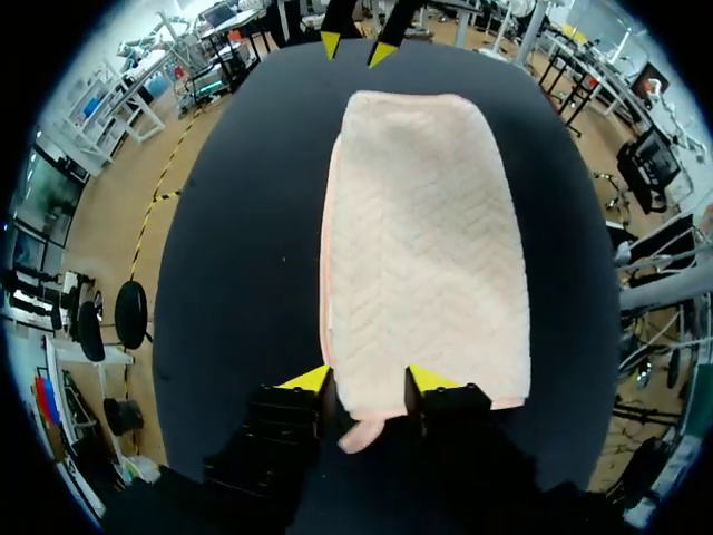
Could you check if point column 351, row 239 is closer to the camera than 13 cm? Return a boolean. false
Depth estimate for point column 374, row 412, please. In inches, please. 6.0
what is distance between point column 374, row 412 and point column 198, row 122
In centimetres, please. 220.0
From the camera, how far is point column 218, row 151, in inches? 10.3
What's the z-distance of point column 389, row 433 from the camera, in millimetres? 183
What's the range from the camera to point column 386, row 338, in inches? 7.1
